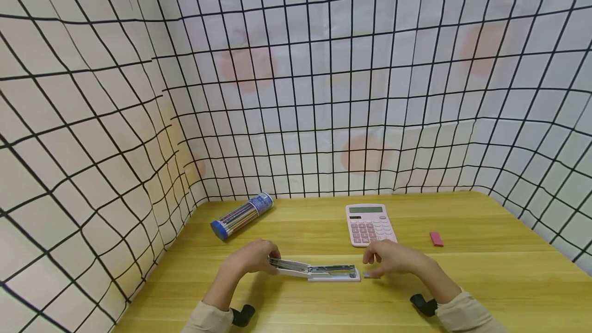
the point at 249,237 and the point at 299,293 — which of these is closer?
the point at 299,293

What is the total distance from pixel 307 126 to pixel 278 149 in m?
0.126

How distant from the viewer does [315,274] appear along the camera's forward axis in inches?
20.31

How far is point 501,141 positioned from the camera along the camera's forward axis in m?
0.638

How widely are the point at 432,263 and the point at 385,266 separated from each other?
84 mm

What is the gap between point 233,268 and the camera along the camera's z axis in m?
0.407

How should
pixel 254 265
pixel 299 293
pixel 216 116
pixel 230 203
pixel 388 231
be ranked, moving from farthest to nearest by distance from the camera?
pixel 230 203, pixel 216 116, pixel 388 231, pixel 299 293, pixel 254 265

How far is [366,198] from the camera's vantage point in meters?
0.770

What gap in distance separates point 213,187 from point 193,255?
10.88 inches

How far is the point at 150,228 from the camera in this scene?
21.11 inches

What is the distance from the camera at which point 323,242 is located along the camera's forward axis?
60.9cm

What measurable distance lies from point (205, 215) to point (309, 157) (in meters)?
0.422

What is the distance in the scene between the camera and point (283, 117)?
2.194ft

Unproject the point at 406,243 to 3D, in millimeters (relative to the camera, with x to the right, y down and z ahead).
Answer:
(298, 219, 579)

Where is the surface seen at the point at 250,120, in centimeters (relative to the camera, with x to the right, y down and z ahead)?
(-12.4, -15.9, 68.0)

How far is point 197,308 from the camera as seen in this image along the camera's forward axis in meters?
0.380

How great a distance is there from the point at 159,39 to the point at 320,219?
2.263 ft

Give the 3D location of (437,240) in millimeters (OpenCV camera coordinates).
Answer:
(380, 211, 580)

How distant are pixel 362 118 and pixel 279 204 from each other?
41.2 cm

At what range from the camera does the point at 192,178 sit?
0.762 metres

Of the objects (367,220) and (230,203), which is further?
(230,203)

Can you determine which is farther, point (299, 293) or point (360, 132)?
point (360, 132)

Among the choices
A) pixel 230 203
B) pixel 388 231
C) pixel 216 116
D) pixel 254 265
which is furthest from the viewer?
pixel 230 203
